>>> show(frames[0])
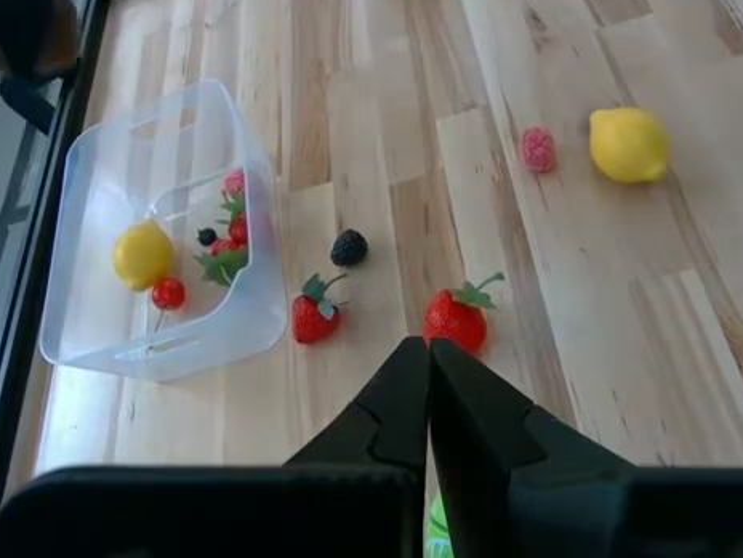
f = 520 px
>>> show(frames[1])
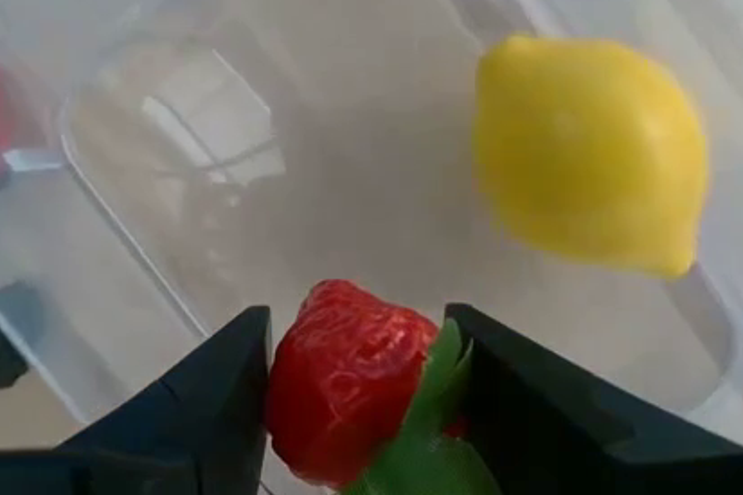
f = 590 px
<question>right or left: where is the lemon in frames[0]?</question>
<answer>right</answer>
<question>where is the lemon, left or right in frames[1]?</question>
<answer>right</answer>
